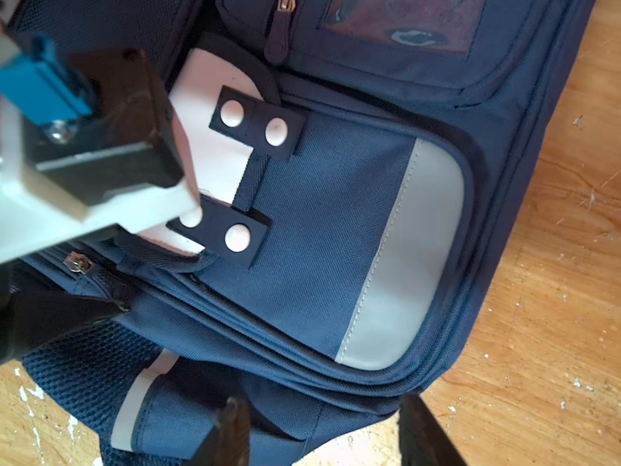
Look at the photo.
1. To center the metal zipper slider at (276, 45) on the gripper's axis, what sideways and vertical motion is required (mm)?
left by 24, up by 79
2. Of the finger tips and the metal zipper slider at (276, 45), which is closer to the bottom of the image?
the finger tips
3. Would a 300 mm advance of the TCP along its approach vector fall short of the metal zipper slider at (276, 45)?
no
